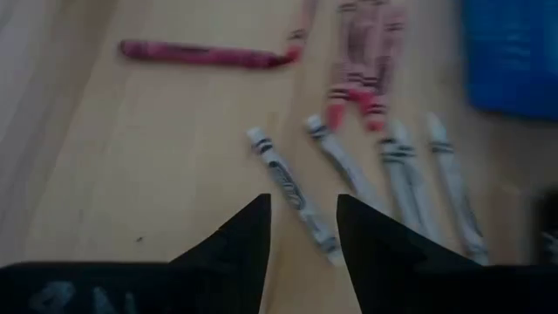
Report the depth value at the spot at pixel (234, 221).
80 mm

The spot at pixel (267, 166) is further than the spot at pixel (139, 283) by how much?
117 mm

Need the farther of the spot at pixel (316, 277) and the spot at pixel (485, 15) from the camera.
The spot at pixel (485, 15)

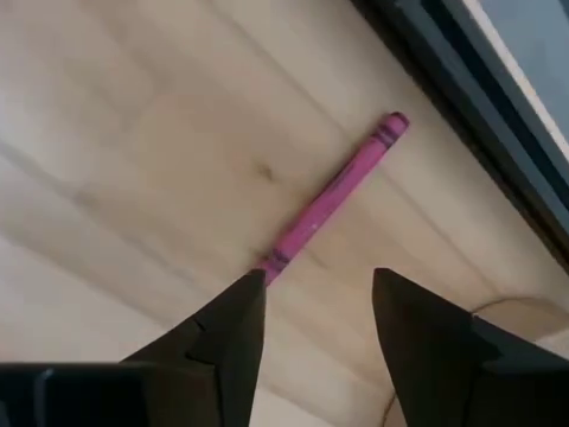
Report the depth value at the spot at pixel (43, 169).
116 mm

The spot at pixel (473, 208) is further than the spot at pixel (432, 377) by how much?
100 mm

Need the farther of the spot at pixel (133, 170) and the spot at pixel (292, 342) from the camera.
The spot at pixel (292, 342)

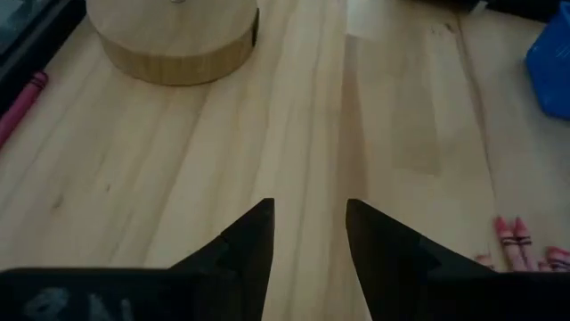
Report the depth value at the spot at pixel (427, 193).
234 mm

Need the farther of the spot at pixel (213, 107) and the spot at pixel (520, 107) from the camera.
The spot at pixel (520, 107)

